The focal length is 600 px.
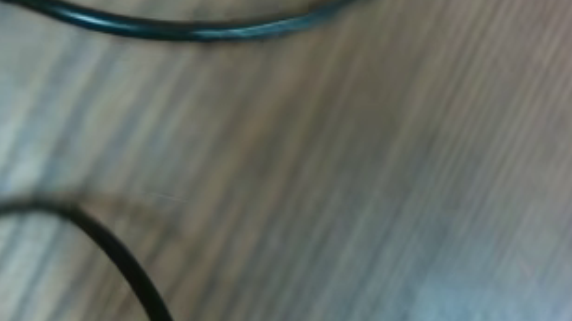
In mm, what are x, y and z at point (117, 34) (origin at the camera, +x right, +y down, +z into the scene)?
(-43, -32, 150)

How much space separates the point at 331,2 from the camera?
0.159 m

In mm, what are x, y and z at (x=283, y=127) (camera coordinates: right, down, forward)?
(-1, -9, 159)

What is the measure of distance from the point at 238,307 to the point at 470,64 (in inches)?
3.45

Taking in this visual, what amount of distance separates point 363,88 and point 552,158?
0.176 feet

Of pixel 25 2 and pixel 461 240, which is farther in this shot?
pixel 461 240

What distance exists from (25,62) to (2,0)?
0.65 inches

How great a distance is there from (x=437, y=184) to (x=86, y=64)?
0.317ft

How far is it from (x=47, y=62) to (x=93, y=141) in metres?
0.024

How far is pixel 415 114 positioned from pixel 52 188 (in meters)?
0.096

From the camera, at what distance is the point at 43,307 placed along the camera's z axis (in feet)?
0.495

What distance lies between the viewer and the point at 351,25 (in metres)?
0.160

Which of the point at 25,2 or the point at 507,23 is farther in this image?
the point at 507,23

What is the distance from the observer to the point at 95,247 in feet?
0.500

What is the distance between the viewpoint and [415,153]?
0.542 ft

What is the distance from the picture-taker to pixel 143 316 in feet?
0.511

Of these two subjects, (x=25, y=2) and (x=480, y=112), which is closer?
(x=25, y=2)

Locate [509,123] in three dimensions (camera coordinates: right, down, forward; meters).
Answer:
(0.057, -0.010, 0.169)

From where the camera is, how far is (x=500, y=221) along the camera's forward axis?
0.170 meters

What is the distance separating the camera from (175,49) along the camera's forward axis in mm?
153

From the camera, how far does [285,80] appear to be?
0.519 ft
